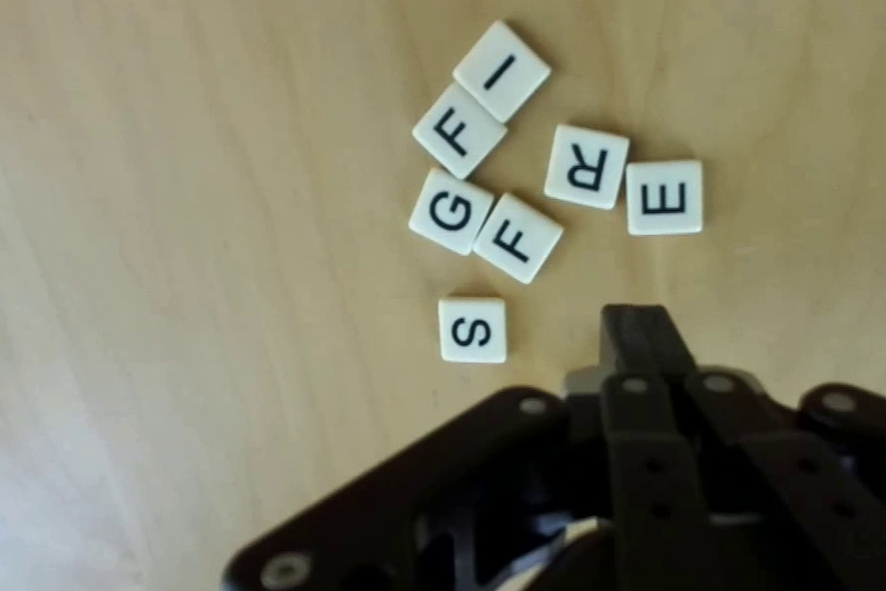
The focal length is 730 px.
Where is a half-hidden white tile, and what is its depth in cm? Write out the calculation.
Pixel: (499, 70)
Edges: (474, 46), (527, 97)
Size in pixels = √((527 - 474)² + (97 - 46)²) = 74 px
Real size ≈ 1.8 cm
Depth = focal length × real size / size in pixels = 730 × 1.8 / 74 = 17.8 cm
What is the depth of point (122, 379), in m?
0.238
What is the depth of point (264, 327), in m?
0.223
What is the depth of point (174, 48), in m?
0.204
